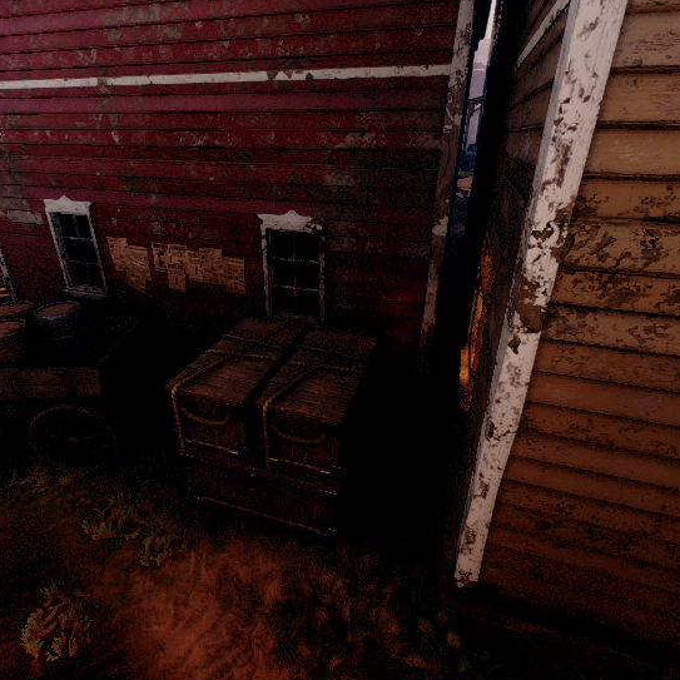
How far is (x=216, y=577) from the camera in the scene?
14.6 ft

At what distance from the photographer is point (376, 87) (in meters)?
4.44

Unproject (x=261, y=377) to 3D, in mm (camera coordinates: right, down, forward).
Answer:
(-933, 425, 4700)

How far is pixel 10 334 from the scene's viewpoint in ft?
16.6

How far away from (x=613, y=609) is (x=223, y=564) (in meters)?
3.65

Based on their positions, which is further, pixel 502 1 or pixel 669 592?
pixel 502 1

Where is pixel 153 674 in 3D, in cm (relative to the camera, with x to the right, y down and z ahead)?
(-167, 296, 370)

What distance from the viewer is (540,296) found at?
2.18 metres

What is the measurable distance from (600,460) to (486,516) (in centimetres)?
86

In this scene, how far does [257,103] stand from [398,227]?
2.38 metres

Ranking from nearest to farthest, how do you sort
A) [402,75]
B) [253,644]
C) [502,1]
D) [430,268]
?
[253,644] < [402,75] < [430,268] < [502,1]

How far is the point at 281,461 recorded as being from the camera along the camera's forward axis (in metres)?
4.60

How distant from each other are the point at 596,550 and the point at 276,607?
2883mm

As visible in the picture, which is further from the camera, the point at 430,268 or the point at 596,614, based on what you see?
the point at 430,268

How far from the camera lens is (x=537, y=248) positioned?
6.81 feet

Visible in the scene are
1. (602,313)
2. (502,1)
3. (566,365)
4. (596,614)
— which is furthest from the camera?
(502,1)

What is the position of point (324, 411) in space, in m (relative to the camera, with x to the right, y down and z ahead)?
(-0.16, 0.72, 4.19)

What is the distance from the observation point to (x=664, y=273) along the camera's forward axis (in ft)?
6.56

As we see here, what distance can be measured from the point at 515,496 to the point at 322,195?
159 inches

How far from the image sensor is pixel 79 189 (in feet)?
20.2

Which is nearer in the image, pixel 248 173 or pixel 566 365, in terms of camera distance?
pixel 566 365

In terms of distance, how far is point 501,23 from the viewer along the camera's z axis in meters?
8.01

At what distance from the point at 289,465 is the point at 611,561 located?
9.69 feet
